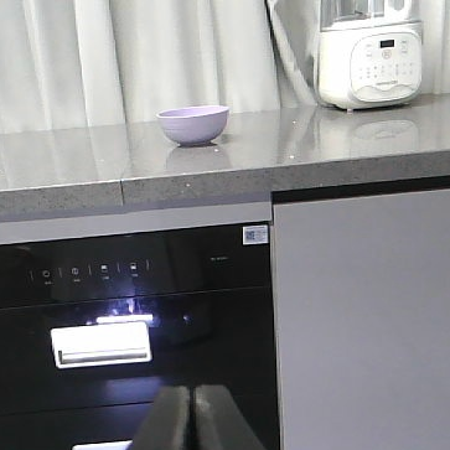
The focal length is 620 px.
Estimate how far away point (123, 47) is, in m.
1.478
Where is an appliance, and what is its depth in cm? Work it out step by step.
Location: (368, 62)
Opposite edges: (316, 55), (422, 55)
Size in pixels = 422 - 316 = 106 px
Actual size ≈ 22.9 cm
Depth = focal length · actual size / size in pixels = 620 · 22.9 / 106 = 133.9 cm
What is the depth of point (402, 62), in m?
1.269
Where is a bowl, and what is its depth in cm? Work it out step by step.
Location: (195, 124)
Opposite edges: (162, 128), (225, 123)
Size in pixels = √((225 - 162)² + (128 - 123)²) = 63 px
Actual size ≈ 11.4 cm
Depth = focal length · actual size / size in pixels = 620 · 11.4 / 63 = 112.2 cm
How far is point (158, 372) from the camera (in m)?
1.072
